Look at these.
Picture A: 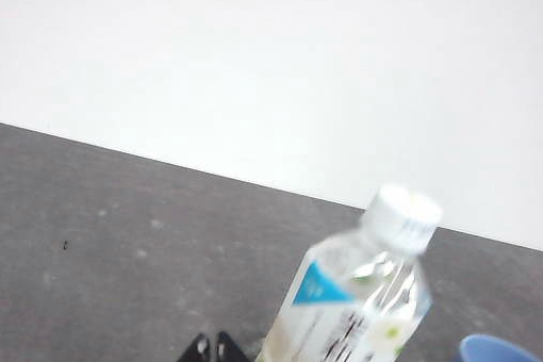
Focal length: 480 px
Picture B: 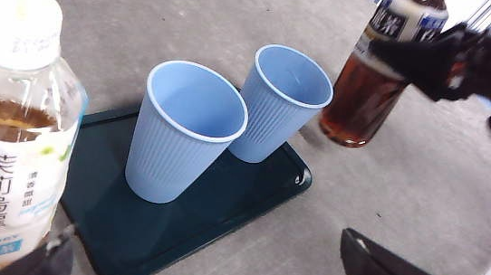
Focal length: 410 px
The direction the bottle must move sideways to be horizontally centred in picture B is right.
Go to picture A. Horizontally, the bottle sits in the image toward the right.
